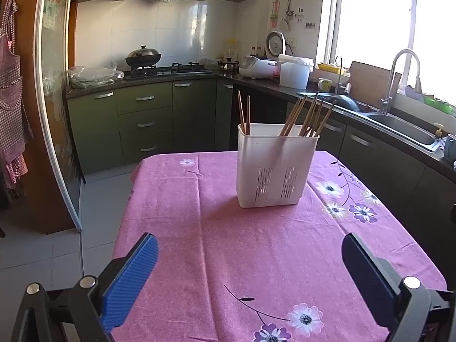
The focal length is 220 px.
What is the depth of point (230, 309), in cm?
25.7
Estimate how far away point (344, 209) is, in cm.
46.4
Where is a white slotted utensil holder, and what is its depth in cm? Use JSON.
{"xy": [275, 168], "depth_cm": 40.3}
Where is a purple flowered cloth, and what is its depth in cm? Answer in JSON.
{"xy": [252, 255], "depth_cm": 34.3}
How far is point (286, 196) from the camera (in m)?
0.449
